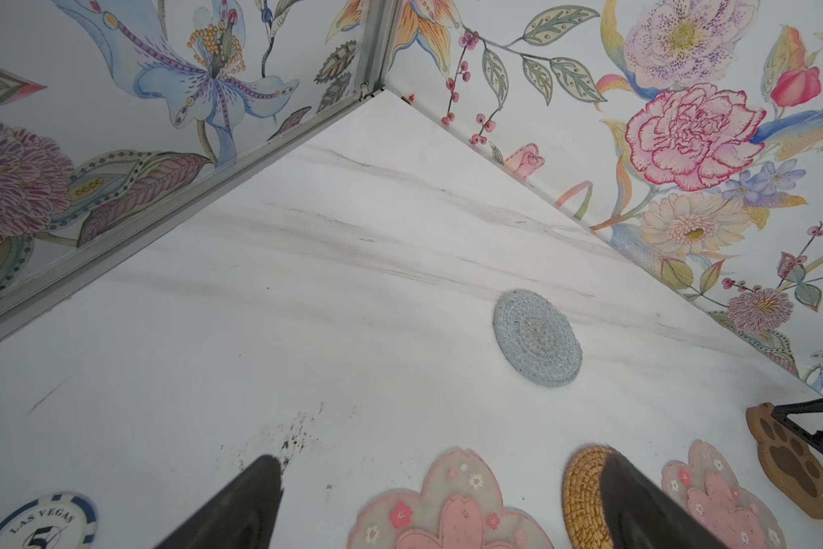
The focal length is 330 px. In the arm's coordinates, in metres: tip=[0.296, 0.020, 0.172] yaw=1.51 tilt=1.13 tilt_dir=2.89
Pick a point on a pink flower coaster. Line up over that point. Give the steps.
Pink flower coaster: at (443, 537)
Spot straight below the gripper: (344, 517)
Gap right in the picture ≈ 0.070 m
Gap up in the picture ≈ -0.011 m
Picture right, in the arm's axes = (cos(yaw), sin(yaw)) = (cos(1.51), sin(1.51)) = (0.061, 0.998)
Picture up, in the arm's axes = (-sin(yaw), cos(yaw)) = (-0.998, 0.061)
Move = gap right × picture right + gap up × picture up = 0.070 × (0.061, 0.998) + (-0.011) × (-0.998, 0.061) = (0.015, 0.069) m
Target = tip + move = (0.296, 0.020) + (0.015, 0.069) = (0.311, 0.089) m
Length of the move = √(0.015² + 0.069²) = 0.071 m
Lined up before the move (within 0.02 m)? 0.071 ≥ 0.02, so no
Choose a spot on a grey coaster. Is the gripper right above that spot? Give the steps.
Grey coaster: at (535, 336)
Spot straight below the gripper: (344, 517)
Gap right in the picture ≈ 0.179 m
Gap up in the picture ≈ 0.155 m
Picture right, in the arm's axes = (cos(yaw), sin(yaw)) = (cos(1.51), sin(1.51)) = (0.061, 0.998)
Picture up, in the arm's axes = (-sin(yaw), cos(yaw)) = (-0.998, 0.061)
Move = gap right × picture right + gap up × picture up = 0.179 × (0.061, 0.998) + 0.155 × (-0.998, 0.061) = (-0.144, 0.188) m
Target = tip + move = (0.296, 0.020) + (-0.144, 0.188) = (0.152, 0.208) m
Length of the move = √((-0.144)² + 0.188²) = 0.237 m
Lined up (within 0.02 m)? 0.237 ≥ 0.02, so no
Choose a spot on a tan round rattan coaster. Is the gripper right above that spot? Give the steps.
Tan round rattan coaster: at (584, 519)
Spot straight below the gripper: (344, 517)
Gap right in the picture ≈ 0.196 m
Gap up in the picture ≈ 0.000 m
Picture right, in the arm's axes = (cos(yaw), sin(yaw)) = (cos(1.51), sin(1.51)) = (0.061, 0.998)
Picture up, in the arm's axes = (-sin(yaw), cos(yaw)) = (-0.998, 0.061)
Move = gap right × picture right + gap up × picture up = 0.196 × (0.061, 0.998) + 0.000 × (-0.998, 0.061) = (0.012, 0.196) m
Target = tip + move = (0.296, 0.020) + (0.012, 0.196) = (0.308, 0.216) m
Length of the move = √(0.012² + 0.196²) = 0.196 m
Lined up (within 0.02 m)? 0.196 ≥ 0.02, so no
